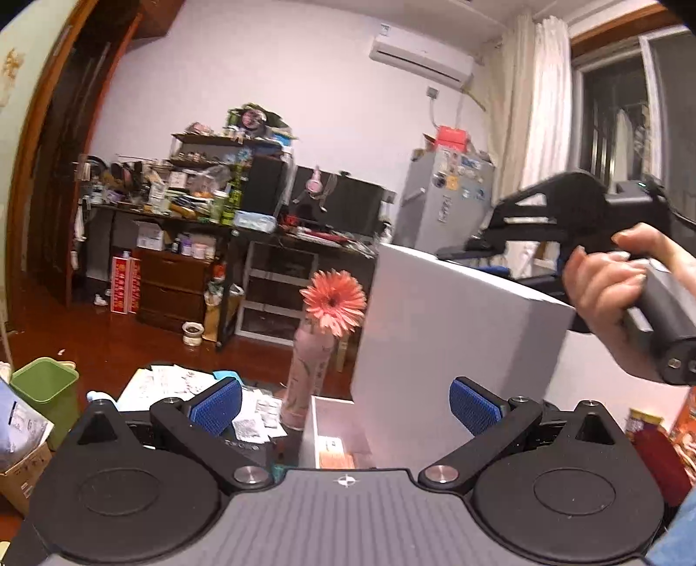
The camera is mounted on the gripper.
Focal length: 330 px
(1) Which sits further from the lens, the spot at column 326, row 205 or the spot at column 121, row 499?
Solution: the spot at column 326, row 205
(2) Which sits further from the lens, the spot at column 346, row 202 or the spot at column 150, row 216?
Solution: the spot at column 346, row 202
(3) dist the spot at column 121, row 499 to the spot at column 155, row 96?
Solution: around 2.72 m
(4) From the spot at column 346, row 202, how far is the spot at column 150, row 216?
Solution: around 1.27 m
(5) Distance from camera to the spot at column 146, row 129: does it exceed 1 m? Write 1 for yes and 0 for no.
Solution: 1
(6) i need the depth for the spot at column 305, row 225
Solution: around 2.02 m
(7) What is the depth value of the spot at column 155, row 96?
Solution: around 1.74 m
